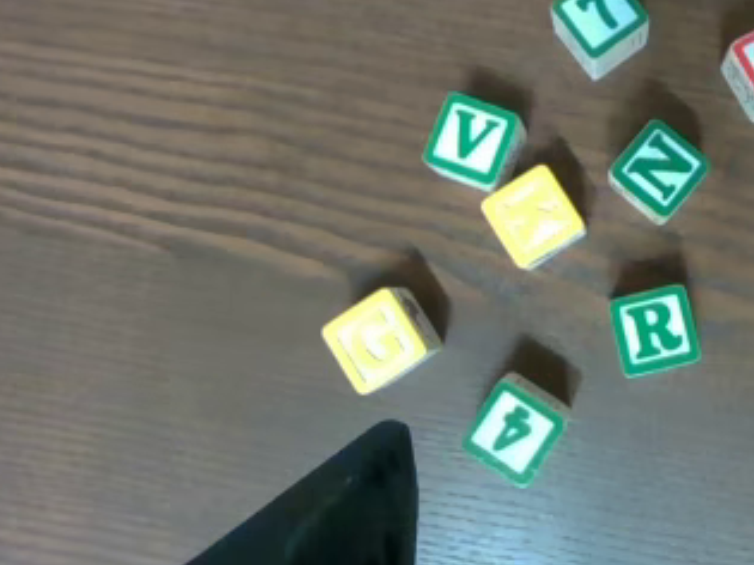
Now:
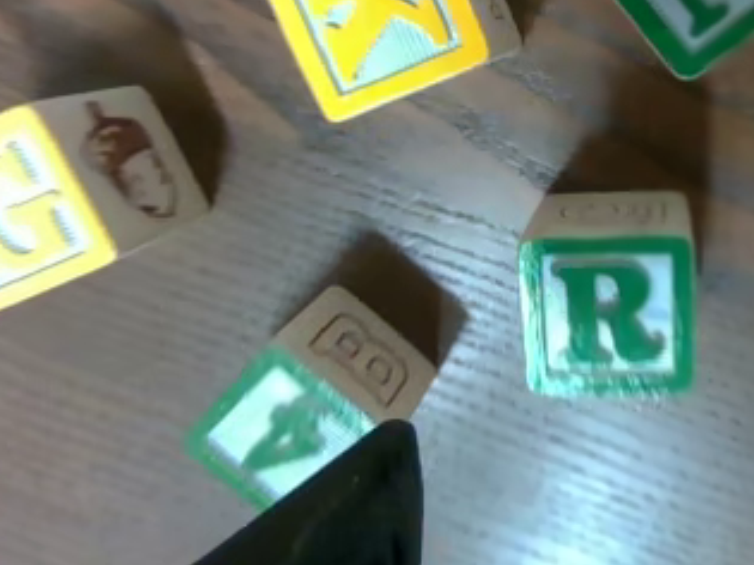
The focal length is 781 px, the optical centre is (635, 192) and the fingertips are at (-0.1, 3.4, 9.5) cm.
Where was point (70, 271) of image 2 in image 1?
[403, 365]
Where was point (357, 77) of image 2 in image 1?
[529, 246]
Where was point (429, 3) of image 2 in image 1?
[556, 210]
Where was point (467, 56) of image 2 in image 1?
[574, 228]
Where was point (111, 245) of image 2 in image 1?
[422, 347]
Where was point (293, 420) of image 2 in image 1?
[515, 420]
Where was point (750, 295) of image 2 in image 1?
[721, 332]
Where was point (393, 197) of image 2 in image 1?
[535, 319]
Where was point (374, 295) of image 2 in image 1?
[530, 372]
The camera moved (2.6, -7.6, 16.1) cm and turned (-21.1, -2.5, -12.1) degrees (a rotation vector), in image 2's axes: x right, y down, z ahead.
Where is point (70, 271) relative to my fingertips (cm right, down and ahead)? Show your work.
Same point in image 1: (403, 365)
Lens distortion: small
With the camera's turn undone = (403, 365) rotated by (21.1, 2.5, 12.1) degrees = (440, 27)
Disparity in x = 440 - 70 = 370 px
Pixels from centre = 440 - 635 = -195 px
Depth = (focal length · move right - pixels from centre · move ahead) / disparity = (781 · 2.6 - (-195) · 16.1) / 370 = (2030.6 - (-3139.5)) / 370 = 5170.1 / 370 = 14.0 cm
Right of the camera ≈ -10.3 cm
Down from the camera ≈ 1.4 cm
Offset = (right, down, depth) - fingertips = (-10.3, 1.4, 14.0) - (-0.1, 3.4, 9.5) = (-10.2, -2.0, 4.5) cm
If I closed now, would that point be between the fingertips? no
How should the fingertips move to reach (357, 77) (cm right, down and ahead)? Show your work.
Same point in image 1: (529, 246)
Lens distortion: small
With the camera's turn undone = (529, 246) rotated by (21.1, 2.5, 12.1) degrees = (582, -68)
Disparity in x = 582 - 357 = 225 px
Pixels from centre = 582 - 635 = -53 px
Depth = (focal length · move right - pixels from centre · move ahead) / disparity = (781 · 2.6 - (-53) · 16.1) / 225 = (2030.6 - (-853.3)) / 225 = 2883.9 / 225 = 12.8 cm
Right of the camera = (x - centre x) · depth / focal length = (357 - 635) · 12.8 / 781 = -4.6 cm
Down from the camera = (y - centre y) · depth / focal length = (77 - 192) · 12.8 / 781 = -1.9 cm
Offset = (right, down, depth) - fingertips = (-4.6, -1.9, 12.8) - (-0.1, 3.4, 9.5) = (-4.5, -5.3, 3.3) cm
If I closed now, would that point be between the fingertips? no
